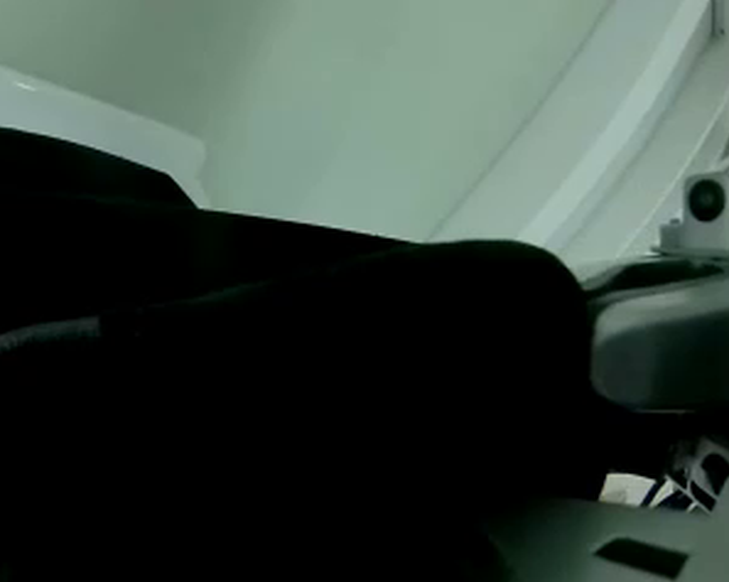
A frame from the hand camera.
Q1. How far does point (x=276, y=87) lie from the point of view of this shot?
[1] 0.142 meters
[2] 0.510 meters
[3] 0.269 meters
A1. [2]

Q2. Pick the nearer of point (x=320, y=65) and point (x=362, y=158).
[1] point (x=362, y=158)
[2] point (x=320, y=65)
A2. [2]

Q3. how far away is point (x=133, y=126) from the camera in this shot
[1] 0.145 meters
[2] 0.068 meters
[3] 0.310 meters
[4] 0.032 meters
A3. [3]

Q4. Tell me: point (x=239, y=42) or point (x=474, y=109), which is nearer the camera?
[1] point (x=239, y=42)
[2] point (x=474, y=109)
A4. [1]

